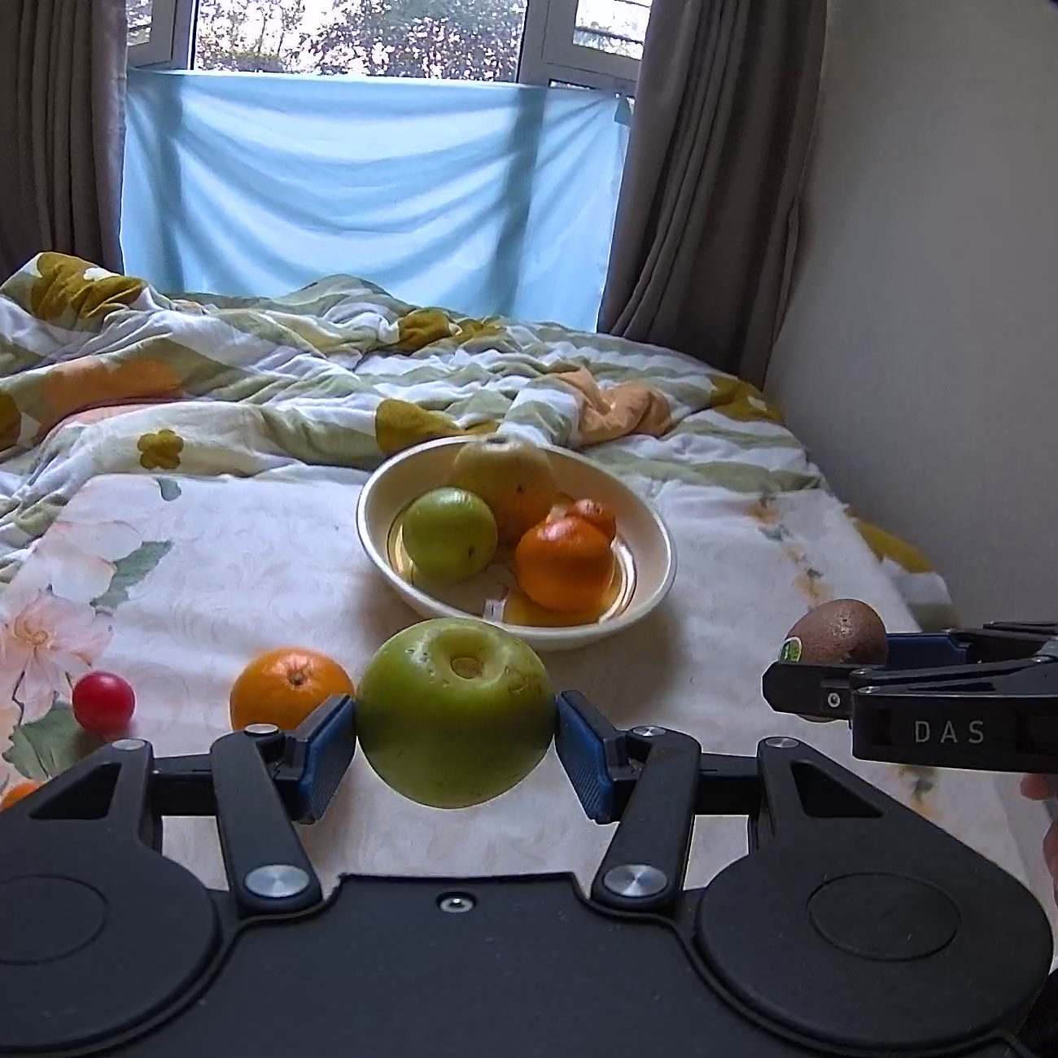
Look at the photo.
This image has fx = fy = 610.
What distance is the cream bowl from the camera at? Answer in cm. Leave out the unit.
36.0
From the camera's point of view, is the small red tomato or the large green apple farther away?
small red tomato
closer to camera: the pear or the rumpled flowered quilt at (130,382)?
pear
